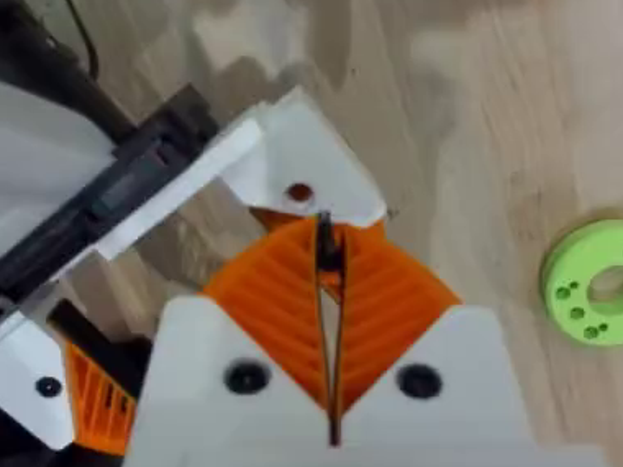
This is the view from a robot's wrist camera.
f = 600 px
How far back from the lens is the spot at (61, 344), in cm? The range from the camera to the spot at (61, 344) is 23.8 cm.
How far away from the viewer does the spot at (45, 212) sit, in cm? The spot at (45, 212) sits 19.3 cm from the camera.
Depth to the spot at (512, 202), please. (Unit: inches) From where the picture was taken, the spot at (512, 202) is about 15.6 in away.
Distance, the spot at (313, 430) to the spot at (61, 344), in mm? In the real scene, the spot at (313, 430) and the spot at (61, 344) are separated by 151 mm, point to point.
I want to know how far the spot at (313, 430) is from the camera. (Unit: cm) The spot at (313, 430) appears at a camera distance of 12.4 cm.
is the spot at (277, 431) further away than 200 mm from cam No.
